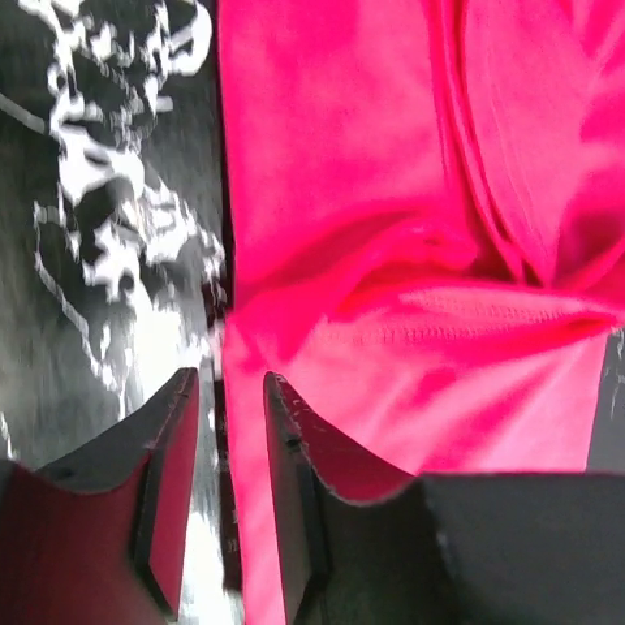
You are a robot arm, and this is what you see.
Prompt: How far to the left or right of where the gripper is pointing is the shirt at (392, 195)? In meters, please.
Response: 0.06 m right

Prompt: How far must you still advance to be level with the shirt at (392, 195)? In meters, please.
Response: 0.08 m

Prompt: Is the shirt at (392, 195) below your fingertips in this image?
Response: no

